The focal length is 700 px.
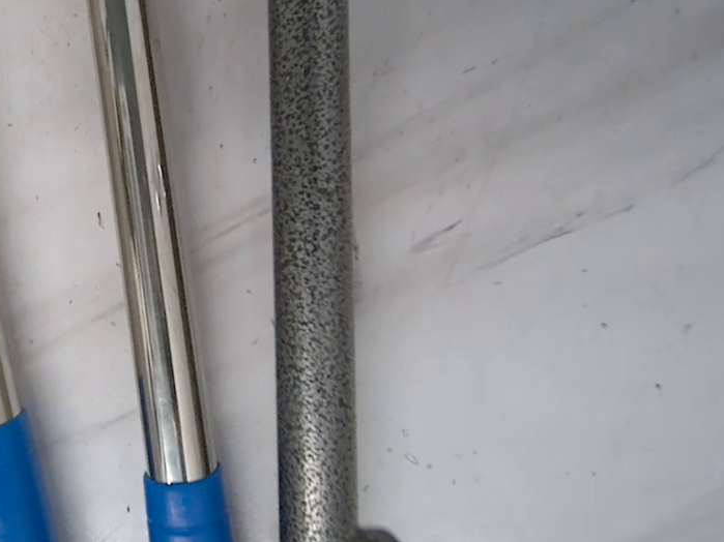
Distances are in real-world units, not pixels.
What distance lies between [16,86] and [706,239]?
217mm

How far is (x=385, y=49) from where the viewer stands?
0.232 metres

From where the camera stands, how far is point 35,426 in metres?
0.231

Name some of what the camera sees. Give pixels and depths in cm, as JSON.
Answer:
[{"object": "speckled grey hoe", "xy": [309, 198], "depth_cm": 20.1}]

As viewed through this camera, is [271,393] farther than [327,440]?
Yes

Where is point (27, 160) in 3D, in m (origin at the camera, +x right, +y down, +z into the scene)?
(-0.115, -0.035, 0.223)

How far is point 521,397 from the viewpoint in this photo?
244mm

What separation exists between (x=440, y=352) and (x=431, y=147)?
0.194 ft

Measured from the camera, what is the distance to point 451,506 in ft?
0.803

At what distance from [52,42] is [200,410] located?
12.7cm

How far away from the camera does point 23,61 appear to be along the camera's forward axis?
8.66 inches

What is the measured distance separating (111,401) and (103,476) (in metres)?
0.024

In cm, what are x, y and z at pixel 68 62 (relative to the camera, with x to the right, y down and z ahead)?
(-9.9, -6.7, 22.2)

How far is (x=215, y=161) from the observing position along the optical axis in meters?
0.231

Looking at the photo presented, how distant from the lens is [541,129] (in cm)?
23.8

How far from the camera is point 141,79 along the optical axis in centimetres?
20.5

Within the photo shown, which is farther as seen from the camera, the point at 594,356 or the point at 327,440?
the point at 594,356
